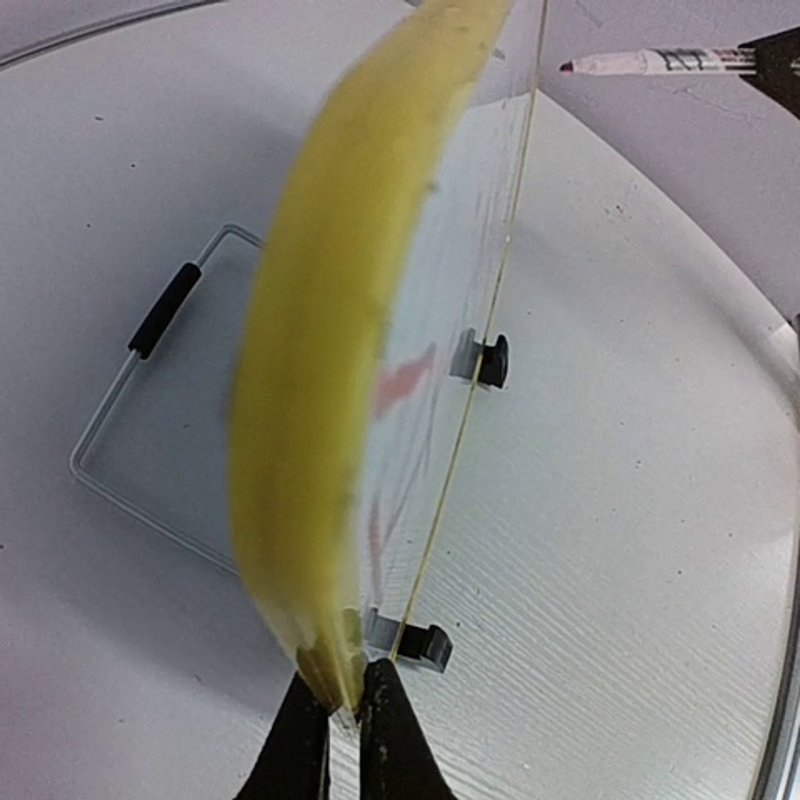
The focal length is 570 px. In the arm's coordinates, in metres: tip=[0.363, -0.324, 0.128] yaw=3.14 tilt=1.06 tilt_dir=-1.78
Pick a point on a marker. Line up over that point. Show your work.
Marker: pixel (677, 59)
Spot straight below the gripper: (242, 695)
Offset right in the image ≈ 0.103 m
Offset up in the image ≈ 0.184 m
Image right, in the arm's axes = (cos(yaw), sin(yaw)) = (cos(3.14), sin(3.14)) = (-1.000, 0.002)
Image up, in the arm's axes = (-sin(yaw), cos(yaw)) = (-0.002, -1.000)
Move = offset right × image right + offset up × image up = 0.103 × (-1.000, 0.002) + 0.184 × (-0.002, -1.000) = (-0.103, -0.184) m
New position = tip + move = (0.363, -0.324) + (-0.103, -0.184) = (0.260, -0.508) m
Distance to move = √((-0.103)² + (-0.184)²) = 0.211 m
Lined up before the move (within 0.02 m)? 0.211 ≥ 0.02, so no
